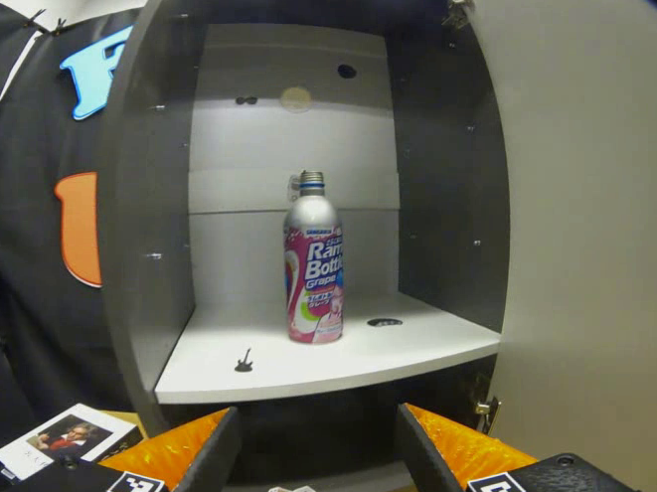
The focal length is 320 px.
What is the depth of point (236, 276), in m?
0.461
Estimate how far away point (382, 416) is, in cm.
43.6
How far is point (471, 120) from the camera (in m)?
0.302
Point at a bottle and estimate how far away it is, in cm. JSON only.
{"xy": [314, 234], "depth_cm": 29.5}
